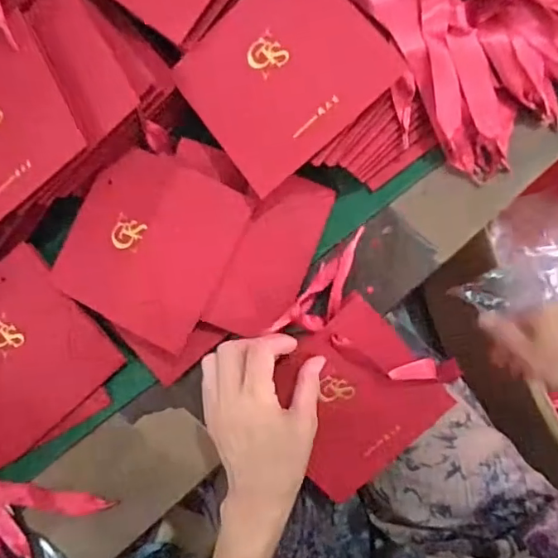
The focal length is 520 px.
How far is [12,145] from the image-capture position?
0.436 m

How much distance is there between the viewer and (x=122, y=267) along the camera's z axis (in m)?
0.440

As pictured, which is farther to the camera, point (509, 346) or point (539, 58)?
point (509, 346)

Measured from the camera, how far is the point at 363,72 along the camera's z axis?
15.38 inches

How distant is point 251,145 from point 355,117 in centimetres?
8.1

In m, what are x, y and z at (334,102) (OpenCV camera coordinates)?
(0.041, -0.129, 0.391)

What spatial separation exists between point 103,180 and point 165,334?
14.1 cm

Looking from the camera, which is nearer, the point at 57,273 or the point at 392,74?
the point at 392,74

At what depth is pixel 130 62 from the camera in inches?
16.85

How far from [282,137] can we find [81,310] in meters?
0.224

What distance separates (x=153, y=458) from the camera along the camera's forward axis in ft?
1.481

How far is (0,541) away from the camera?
0.457 m

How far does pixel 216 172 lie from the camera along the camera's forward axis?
0.440m

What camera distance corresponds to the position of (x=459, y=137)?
1.330 ft

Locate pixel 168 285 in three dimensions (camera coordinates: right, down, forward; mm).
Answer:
(-90, 6, 429)

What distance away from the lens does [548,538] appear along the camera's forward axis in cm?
43.0

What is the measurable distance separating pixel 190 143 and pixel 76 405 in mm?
249

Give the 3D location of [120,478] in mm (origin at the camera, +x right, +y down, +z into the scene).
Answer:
(-140, 177, 451)

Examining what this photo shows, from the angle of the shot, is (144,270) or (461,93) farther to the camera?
(144,270)

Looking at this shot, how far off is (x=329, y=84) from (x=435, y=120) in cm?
8.5

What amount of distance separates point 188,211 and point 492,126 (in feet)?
0.810
